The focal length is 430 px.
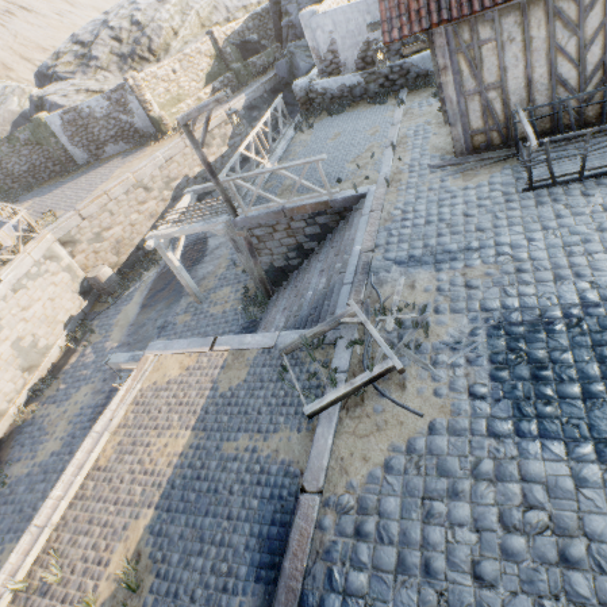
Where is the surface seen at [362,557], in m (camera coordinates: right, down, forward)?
(0.64, 2.66, 4.77)

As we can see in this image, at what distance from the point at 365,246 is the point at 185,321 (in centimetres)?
879

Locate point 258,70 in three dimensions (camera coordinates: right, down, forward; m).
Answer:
(-2.72, -14.29, 25.58)

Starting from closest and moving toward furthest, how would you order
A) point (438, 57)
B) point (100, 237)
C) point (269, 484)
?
point (269, 484), point (438, 57), point (100, 237)

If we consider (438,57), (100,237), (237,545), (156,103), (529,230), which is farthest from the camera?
(156,103)

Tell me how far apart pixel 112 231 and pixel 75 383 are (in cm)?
731

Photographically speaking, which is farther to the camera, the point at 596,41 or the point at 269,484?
the point at 596,41

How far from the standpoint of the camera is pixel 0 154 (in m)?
25.0

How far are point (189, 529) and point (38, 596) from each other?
2.19m

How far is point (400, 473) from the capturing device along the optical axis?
17.1 feet

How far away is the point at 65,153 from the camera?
80.0 ft

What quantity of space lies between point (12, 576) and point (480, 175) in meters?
10.4

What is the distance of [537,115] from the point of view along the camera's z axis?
8595mm

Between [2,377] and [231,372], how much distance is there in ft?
37.8

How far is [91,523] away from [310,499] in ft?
11.2

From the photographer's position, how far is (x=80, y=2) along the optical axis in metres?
68.1

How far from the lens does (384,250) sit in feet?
27.5

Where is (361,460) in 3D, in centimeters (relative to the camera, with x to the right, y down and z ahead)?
(73, 193, 553)

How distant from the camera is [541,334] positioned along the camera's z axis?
5756 mm

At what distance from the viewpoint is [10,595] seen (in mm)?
6159

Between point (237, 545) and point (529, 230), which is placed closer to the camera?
point (237, 545)

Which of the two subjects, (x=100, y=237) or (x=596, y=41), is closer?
(x=596, y=41)

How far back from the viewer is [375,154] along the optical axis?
11585mm
